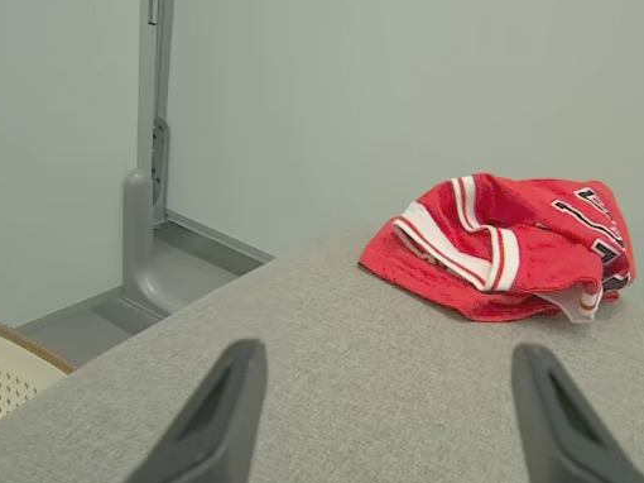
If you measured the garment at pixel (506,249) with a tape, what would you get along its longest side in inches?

about 7.4 inches

